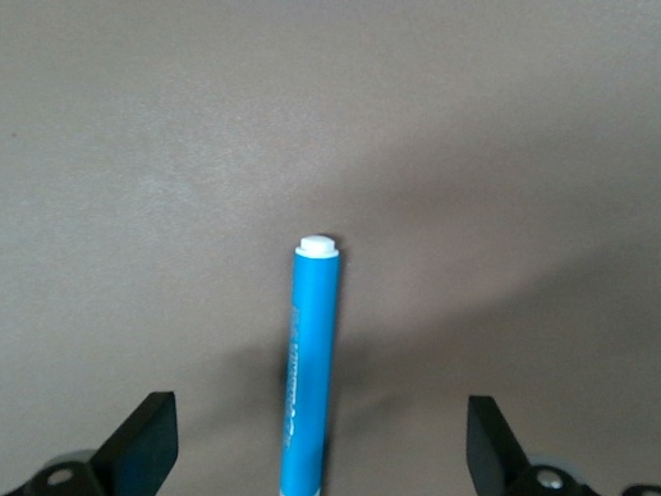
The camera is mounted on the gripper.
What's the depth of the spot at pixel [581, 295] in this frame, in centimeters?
18 centimeters
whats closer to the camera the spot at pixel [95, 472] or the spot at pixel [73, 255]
the spot at pixel [95, 472]
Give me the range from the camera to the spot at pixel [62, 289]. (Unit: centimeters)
20 centimeters
